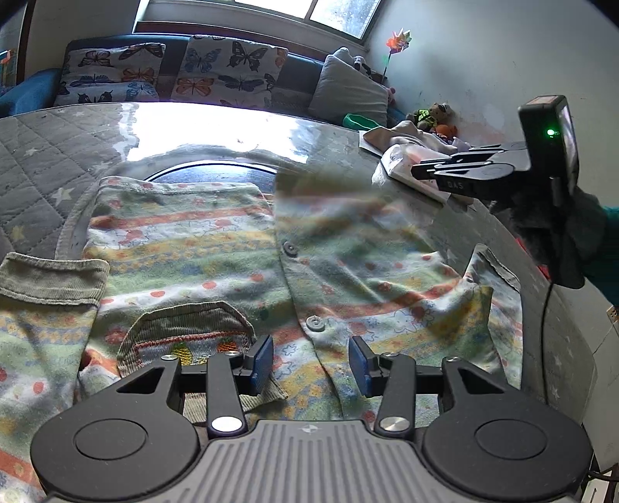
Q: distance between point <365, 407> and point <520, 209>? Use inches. ~8.2 inches.
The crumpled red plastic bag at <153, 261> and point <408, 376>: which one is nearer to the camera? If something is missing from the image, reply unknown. unknown
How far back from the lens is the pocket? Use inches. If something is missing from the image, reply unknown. ~6.2 inches.
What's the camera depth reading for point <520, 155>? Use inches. ~7.9 inches.
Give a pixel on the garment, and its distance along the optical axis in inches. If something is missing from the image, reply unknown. <216, 247>, 8.6 inches
